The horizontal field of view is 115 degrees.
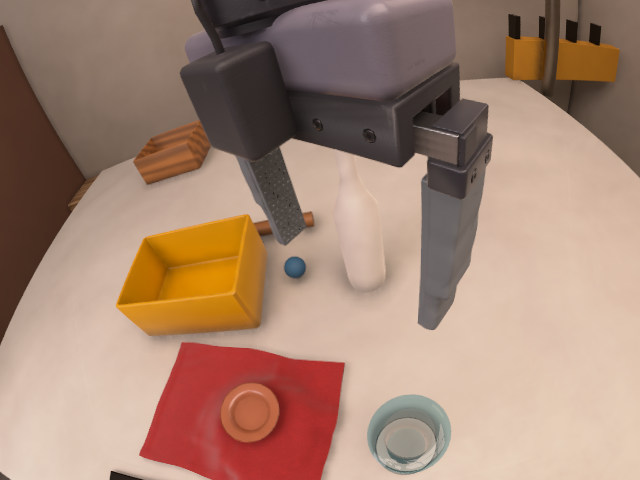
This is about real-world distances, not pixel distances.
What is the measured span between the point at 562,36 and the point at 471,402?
2141 millimetres

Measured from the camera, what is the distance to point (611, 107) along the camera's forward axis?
119.5cm

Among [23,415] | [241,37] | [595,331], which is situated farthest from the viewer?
[23,415]

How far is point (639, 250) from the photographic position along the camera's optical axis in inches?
18.23

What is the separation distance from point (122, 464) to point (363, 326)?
1.767ft

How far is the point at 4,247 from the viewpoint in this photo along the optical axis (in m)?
1.147

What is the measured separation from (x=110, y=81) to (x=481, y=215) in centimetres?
199.0

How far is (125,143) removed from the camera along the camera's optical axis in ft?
5.730

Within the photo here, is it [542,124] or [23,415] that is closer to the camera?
[23,415]

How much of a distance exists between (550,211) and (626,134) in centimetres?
141.5

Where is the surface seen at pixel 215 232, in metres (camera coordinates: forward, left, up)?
(0.661, 0.225, 0.016)

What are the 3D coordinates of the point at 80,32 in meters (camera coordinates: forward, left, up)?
(1.177, 1.370, 1.187)

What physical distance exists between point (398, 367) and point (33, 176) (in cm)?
221.8

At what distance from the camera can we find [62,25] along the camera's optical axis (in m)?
1.111

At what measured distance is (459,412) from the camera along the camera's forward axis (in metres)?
0.395

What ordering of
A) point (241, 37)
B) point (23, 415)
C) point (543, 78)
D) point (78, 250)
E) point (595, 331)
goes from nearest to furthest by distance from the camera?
point (241, 37), point (595, 331), point (23, 415), point (78, 250), point (543, 78)

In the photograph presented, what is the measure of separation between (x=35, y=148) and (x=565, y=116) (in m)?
2.798

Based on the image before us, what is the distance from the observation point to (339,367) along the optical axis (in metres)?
0.490

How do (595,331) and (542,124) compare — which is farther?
(542,124)

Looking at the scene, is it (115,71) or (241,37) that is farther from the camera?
(115,71)

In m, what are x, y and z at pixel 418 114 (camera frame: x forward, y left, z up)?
(0.090, -0.030, 0.039)

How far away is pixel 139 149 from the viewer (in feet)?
5.878

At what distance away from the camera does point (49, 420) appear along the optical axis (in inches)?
19.06
